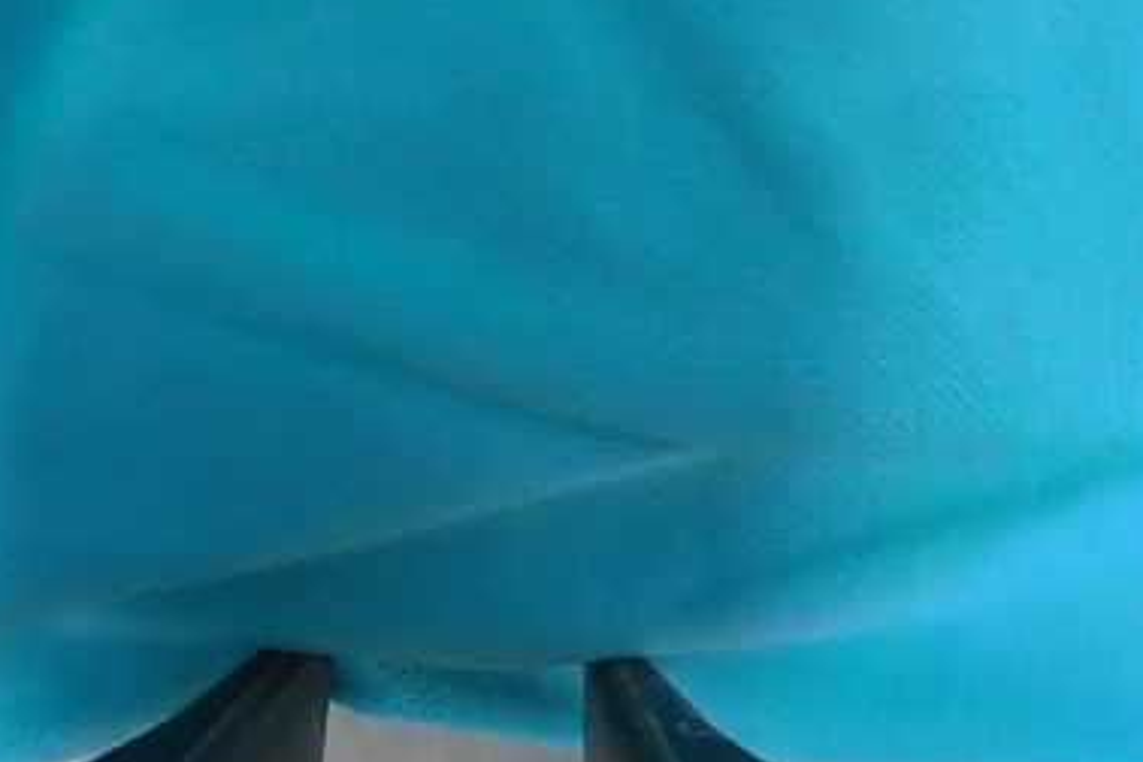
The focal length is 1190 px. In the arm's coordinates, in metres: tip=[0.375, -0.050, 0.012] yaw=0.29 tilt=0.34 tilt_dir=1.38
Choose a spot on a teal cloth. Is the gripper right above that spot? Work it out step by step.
Teal cloth: at (839, 246)
Where the gripper would land: (447, 653)
Gap right in the picture ≈ 0.043 m
Gap up in the picture ≈ 0.052 m
Picture right, in the arm's axes = (cos(yaw), sin(yaw)) = (cos(0.29), sin(0.29)) = (0.958, 0.286)
Picture up, in the arm's axes = (-sin(yaw), cos(yaw)) = (-0.286, 0.958)
Move = gap right · picture right + gap up · picture up = 0.043 · (0.958, 0.286) + 0.052 · (-0.286, 0.958) = (0.026, 0.062) m
New position = tip + move = (0.375, -0.050) + (0.026, 0.062) = (0.401, 0.012) m
Length of the move = √(0.026² + 0.062²) = 0.067 m
Lined up (within 0.02 m)? 0.067 ≥ 0.02, so no
